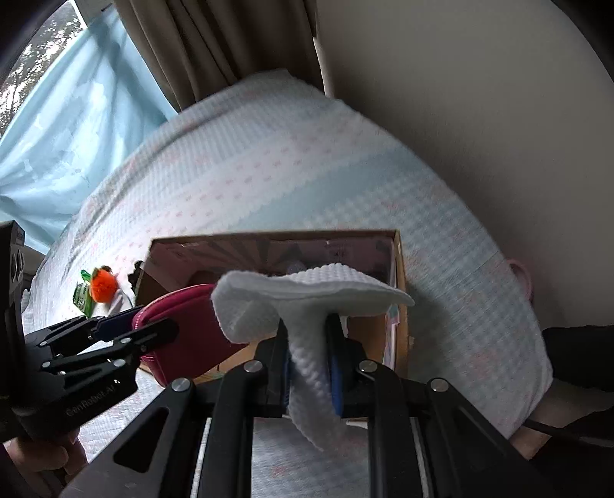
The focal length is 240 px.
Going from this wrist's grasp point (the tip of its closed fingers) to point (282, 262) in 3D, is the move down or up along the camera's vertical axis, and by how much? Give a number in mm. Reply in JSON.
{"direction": "up", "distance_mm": 37}

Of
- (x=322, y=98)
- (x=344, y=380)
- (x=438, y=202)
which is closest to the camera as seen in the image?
(x=344, y=380)

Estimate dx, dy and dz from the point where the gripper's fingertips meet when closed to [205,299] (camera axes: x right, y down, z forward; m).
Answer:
(-0.081, -0.008, 0.044)

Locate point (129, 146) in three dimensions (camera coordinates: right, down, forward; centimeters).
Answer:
(-77.0, -50.4, 70.8)

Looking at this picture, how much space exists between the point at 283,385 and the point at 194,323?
12.4cm

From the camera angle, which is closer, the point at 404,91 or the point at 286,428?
the point at 286,428

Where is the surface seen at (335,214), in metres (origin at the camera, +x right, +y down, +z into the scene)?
(0.042, -0.071, 0.341)

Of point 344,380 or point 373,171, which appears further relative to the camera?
point 373,171

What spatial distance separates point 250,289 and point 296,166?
1.148 feet

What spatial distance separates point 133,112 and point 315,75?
0.73 meters

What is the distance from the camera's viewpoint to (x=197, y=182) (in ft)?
1.45

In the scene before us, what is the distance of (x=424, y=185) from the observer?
1.114 feet

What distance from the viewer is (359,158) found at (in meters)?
0.38

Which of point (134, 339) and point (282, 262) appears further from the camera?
point (282, 262)

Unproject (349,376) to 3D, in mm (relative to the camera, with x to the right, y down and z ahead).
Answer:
(14, 38, 72)

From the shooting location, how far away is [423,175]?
0.35 meters

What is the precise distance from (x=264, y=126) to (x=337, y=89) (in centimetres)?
39.6

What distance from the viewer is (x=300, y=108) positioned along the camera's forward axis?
472mm

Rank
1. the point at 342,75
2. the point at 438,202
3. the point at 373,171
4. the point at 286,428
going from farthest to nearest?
1. the point at 342,75
2. the point at 373,171
3. the point at 438,202
4. the point at 286,428

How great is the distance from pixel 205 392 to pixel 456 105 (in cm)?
53.3

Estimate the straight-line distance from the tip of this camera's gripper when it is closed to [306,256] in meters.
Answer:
0.13

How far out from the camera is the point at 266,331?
116 millimetres

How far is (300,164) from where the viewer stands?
15.57 inches

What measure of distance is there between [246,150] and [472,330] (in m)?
0.51

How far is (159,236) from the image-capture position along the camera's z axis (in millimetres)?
413

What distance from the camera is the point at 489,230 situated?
0.40 metres

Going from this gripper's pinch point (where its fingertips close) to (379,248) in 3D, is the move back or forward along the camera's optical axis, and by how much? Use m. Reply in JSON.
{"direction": "forward", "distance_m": 0.097}
